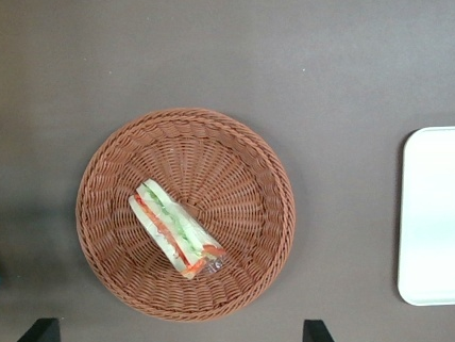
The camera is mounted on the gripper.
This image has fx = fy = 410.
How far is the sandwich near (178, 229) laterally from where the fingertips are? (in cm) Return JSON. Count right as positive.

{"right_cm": -3.2}

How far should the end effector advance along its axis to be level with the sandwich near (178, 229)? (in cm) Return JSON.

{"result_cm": 34.2}

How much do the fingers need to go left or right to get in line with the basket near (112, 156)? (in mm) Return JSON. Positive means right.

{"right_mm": -122}

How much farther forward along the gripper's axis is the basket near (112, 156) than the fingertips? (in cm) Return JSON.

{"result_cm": 39.4}

